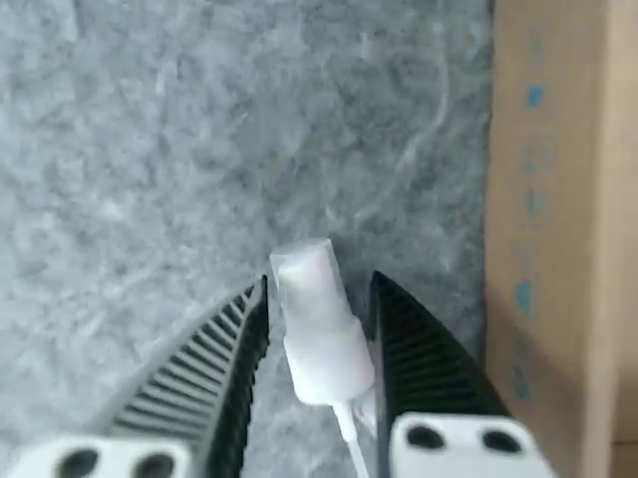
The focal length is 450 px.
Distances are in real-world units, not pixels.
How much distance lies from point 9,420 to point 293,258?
0.360 ft

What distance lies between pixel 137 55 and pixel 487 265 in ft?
0.373

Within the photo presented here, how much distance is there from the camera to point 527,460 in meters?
0.071

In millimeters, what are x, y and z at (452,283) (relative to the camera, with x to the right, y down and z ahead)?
(39, 12, 131)

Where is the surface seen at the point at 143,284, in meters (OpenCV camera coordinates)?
(-0.052, 0.012, 0.134)

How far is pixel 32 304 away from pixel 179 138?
6.8cm

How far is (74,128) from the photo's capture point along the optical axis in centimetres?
12.5

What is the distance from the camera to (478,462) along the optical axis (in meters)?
0.071

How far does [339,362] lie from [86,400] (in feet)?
0.270

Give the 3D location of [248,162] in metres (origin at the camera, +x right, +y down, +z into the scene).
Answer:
(-0.019, -0.022, 0.125)

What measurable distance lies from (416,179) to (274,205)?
40 millimetres

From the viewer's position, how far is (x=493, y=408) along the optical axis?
0.278ft

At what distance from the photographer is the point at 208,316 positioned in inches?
4.38

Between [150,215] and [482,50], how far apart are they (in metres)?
0.102

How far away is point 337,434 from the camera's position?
0.464 ft

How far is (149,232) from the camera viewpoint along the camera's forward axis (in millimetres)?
129

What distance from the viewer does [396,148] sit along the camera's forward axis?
4.95 inches

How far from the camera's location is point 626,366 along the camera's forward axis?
0.453 ft
